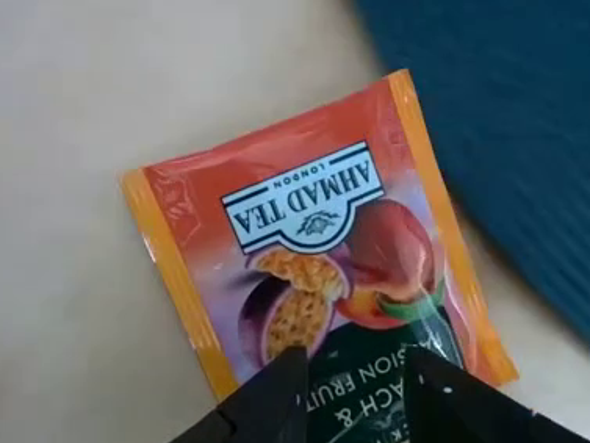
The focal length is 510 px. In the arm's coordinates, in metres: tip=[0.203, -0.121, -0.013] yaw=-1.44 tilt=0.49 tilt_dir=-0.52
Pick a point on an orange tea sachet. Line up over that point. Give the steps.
Orange tea sachet: pixel (312, 291)
Spot straight below the gripper: (338, 369)
Offset right in the picture ≈ -0.008 m
Offset up in the picture ≈ 0.017 m
Picture right, in the arm's axes = (cos(yaw), sin(yaw)) = (cos(-1.44), sin(-1.44)) = (0.130, -0.991)
Picture up, in the arm's axes = (-sin(yaw), cos(yaw)) = (0.991, 0.130)
Move = offset right × picture right + offset up × picture up = -0.008 × (0.130, -0.991) + 0.017 × (0.991, 0.130) = (0.016, 0.010) m
New position = tip + move = (0.203, -0.121) + (0.016, 0.010) = (0.219, -0.111) m
Distance to move = √(0.016² + 0.010²) = 0.019 m
Already lined up (within 0.02 m)? 0.019 < 0.02, so yes
